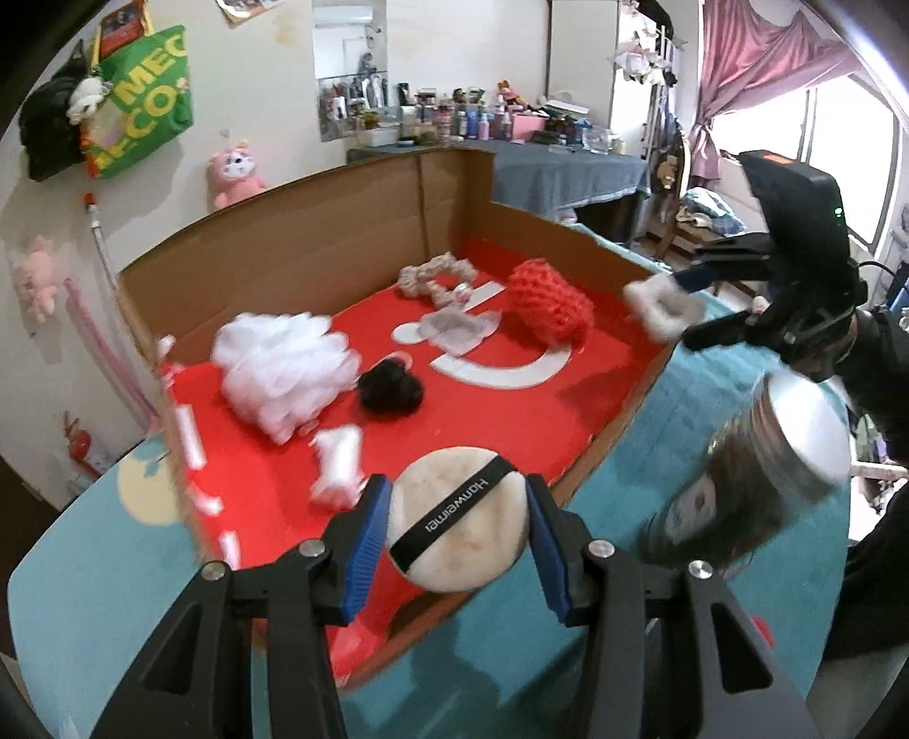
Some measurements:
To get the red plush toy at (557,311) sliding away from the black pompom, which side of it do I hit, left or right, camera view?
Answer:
left
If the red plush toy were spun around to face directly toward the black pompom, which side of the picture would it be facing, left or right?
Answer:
left
